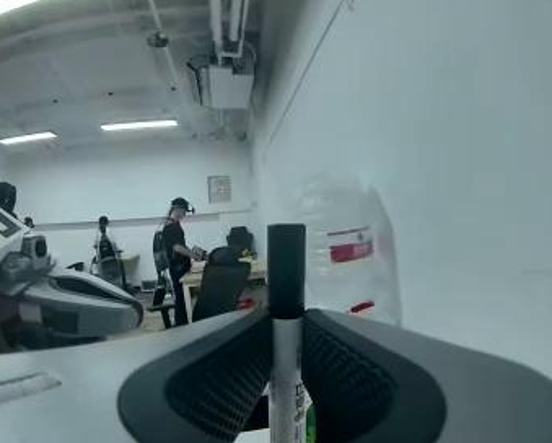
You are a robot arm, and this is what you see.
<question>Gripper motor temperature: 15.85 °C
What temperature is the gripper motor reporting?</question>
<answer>15.85 °C</answer>
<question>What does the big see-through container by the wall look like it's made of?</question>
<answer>It looks like it's made of clear plastic.</answer>
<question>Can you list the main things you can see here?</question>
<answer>Gripper, marker-like object, clear bottle, people, chair, table, ceiling lights</answer>
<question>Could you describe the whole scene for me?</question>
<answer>A gripper with dark textured fingers is holding an upright marker-like object with a black top and a light body. Behind it is a clear plastic bottle with a red and white label next to a pale wall. Further back, a person in dark clothes and a cap stands at a table in a white room with ceiling lights.</answer>
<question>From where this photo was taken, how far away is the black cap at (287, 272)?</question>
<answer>Maybe 0.11 m.</answer>
